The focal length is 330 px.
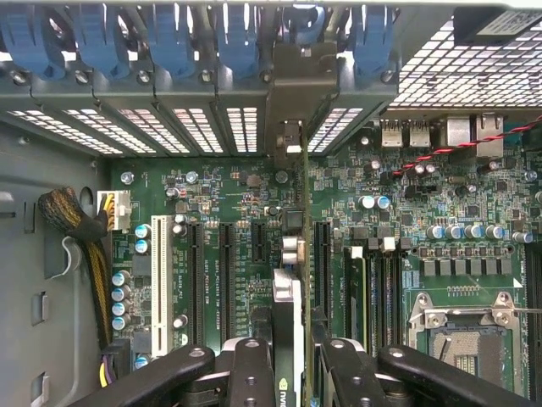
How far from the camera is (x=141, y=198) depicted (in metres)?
0.218

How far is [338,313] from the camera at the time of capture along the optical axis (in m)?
0.219

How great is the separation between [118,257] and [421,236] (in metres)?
0.201

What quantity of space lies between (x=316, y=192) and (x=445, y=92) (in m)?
0.093

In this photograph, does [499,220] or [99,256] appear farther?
[499,220]

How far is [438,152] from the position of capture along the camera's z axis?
0.182m

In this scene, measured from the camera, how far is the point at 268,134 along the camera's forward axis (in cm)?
16.1

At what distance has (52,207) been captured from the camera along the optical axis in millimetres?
147

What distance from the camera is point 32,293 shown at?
15.2 centimetres

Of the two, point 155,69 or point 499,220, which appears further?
point 499,220

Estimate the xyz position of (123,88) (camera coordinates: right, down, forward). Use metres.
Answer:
(-0.049, -0.040, 0.111)

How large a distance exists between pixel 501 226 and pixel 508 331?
7.0cm

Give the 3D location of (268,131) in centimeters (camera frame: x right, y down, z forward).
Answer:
(-0.1, -3.6, 15.5)

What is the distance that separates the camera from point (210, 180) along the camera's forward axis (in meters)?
0.220

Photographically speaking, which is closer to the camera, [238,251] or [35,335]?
[35,335]

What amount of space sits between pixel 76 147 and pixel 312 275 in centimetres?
15.9

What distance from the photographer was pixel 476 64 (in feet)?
0.455

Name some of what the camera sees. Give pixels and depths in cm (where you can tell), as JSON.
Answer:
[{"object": "green motherboard", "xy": [212, 203], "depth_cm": 22.0}, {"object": "gpu", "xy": [292, 280]}]
